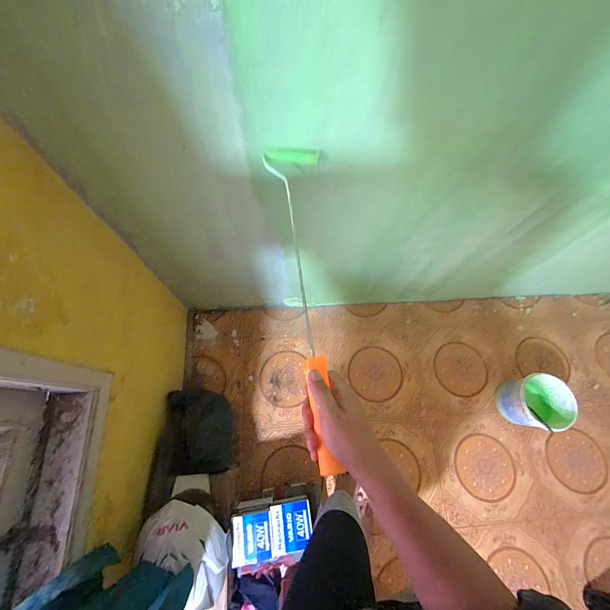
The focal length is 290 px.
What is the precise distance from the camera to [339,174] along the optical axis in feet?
2.156

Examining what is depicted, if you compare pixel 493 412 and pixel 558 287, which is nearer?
pixel 493 412

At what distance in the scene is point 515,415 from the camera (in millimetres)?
1162

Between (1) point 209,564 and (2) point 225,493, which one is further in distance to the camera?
(2) point 225,493

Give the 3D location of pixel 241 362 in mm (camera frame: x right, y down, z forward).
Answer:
(-293, 263, 1325)

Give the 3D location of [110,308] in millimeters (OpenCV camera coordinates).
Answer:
(-520, 9, 773)

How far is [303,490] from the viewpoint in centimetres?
107.4

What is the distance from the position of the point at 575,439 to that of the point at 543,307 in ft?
2.037

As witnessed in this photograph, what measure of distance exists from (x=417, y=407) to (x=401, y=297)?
0.507 meters

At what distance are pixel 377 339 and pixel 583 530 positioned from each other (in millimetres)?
1042

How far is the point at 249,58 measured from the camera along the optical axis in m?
0.439

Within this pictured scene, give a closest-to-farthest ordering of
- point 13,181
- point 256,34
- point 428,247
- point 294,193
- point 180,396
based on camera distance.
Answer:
1. point 256,34
2. point 13,181
3. point 294,193
4. point 428,247
5. point 180,396

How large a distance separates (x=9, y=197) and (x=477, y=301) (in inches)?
67.43

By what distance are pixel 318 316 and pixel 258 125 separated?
0.949 metres

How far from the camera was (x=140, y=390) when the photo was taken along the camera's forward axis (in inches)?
36.37

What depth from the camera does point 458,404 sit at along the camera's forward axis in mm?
1275

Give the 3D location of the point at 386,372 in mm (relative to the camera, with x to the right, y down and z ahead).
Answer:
(373, 313, 1333)

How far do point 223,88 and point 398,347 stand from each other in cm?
120.8

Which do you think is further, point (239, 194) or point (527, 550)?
point (527, 550)

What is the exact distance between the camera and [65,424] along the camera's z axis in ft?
2.236

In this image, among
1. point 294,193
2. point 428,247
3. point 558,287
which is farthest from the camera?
point 558,287

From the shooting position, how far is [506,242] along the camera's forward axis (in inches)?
40.28

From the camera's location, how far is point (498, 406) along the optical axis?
1262mm
